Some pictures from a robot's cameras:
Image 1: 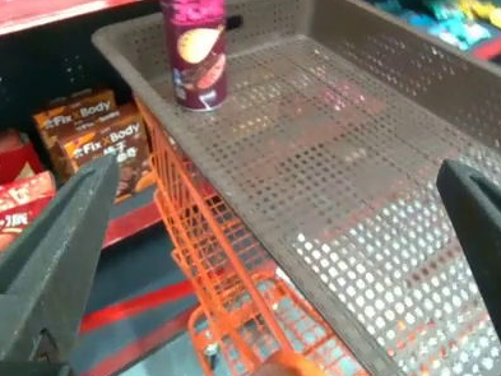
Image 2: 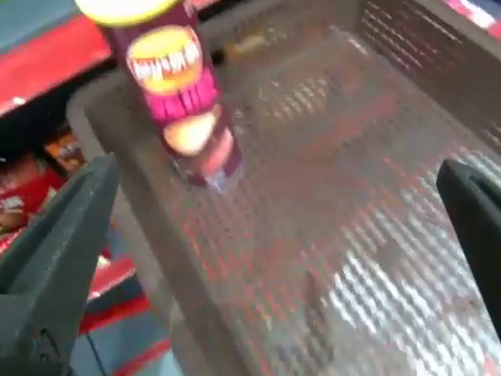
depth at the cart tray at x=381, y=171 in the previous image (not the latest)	460 millimeters.
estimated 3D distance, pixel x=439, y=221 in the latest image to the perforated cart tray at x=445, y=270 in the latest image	49 millimeters.
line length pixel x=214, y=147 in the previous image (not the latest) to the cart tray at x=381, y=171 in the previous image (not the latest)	189 millimeters.
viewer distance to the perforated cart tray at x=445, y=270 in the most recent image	371 millimeters.
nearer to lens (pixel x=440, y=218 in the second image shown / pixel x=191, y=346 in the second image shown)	Pixel x=191, y=346 in the second image shown.
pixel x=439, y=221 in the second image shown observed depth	396 millimeters.
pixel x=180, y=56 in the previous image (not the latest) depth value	462 millimeters.
